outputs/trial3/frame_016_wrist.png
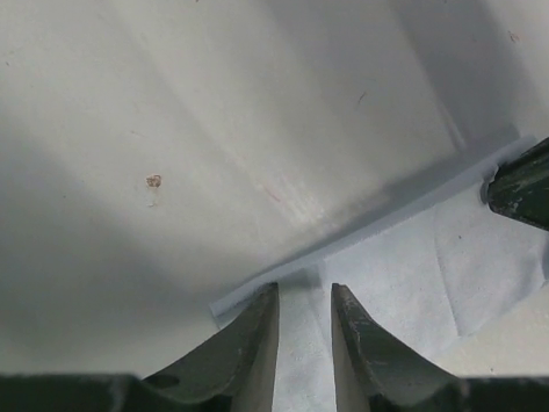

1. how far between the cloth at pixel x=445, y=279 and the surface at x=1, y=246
15.0 cm
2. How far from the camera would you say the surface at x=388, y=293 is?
16.6 cm
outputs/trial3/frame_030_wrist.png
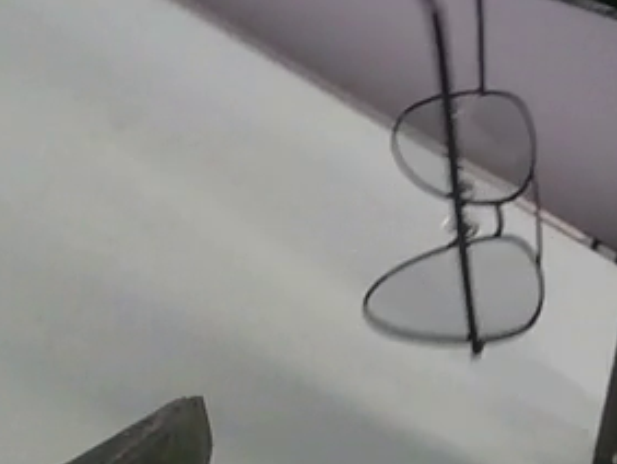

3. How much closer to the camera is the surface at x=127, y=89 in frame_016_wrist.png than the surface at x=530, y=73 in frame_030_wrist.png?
67.1 cm
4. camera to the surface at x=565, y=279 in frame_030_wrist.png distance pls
78.3 cm
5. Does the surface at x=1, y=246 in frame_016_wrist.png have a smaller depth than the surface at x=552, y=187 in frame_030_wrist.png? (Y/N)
Y
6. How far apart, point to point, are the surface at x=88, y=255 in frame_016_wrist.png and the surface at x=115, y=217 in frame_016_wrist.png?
1.3 cm
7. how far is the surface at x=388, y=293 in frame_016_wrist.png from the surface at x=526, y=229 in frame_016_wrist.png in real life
6.9 cm
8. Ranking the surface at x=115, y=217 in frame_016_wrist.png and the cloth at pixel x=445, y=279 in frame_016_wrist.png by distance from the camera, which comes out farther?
The cloth at pixel x=445, y=279 in frame_016_wrist.png
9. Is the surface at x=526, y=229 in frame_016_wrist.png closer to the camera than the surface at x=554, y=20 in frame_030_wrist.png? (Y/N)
Y
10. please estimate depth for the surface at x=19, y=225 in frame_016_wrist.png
12.9 cm
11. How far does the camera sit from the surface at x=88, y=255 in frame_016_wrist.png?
13.5 cm
